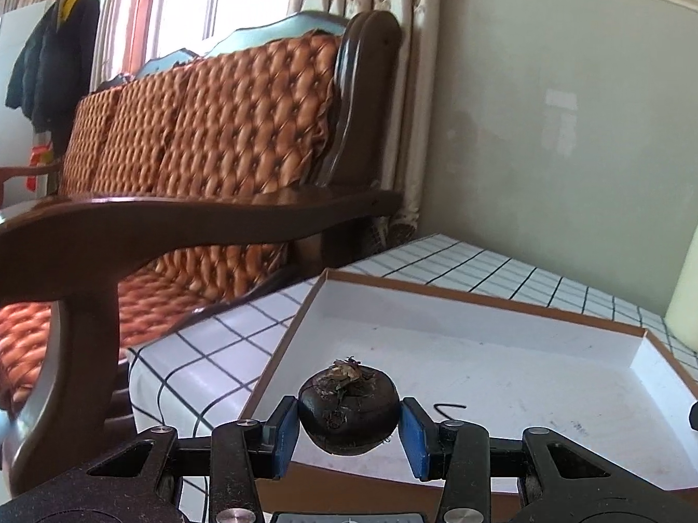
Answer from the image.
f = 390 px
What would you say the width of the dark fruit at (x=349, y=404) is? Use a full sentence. The span of the dark fruit at (x=349, y=404) from edge to edge is 3.7 cm.
